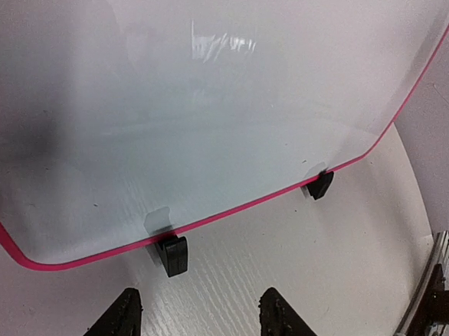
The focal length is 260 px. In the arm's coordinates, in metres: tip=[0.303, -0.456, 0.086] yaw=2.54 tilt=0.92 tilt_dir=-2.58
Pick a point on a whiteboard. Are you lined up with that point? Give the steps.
Whiteboard: pixel (132, 113)
Spot straight below the gripper: (148, 283)
Offset right in the image ~ -0.038 m
Offset up in the image ~ 0.057 m
Image right, in the arm's axes = (cos(yaw), sin(yaw)) = (cos(2.54), sin(2.54)) = (-0.824, 0.566)
Image up, in the arm's axes = (-sin(yaw), cos(yaw)) = (-0.566, -0.824)
Move = offset right * image right + offset up * image up = -0.038 * (-0.824, 0.566) + 0.057 * (-0.566, -0.824) = (-0.001, -0.068) m
New position = tip + move = (0.303, -0.456) + (-0.001, -0.068) = (0.302, -0.524) m
Distance to move = sqrt((-0.001)**2 + (-0.068)**2) = 0.068 m
Lined up (within 0.02 m)? 0.068 >= 0.02, so no
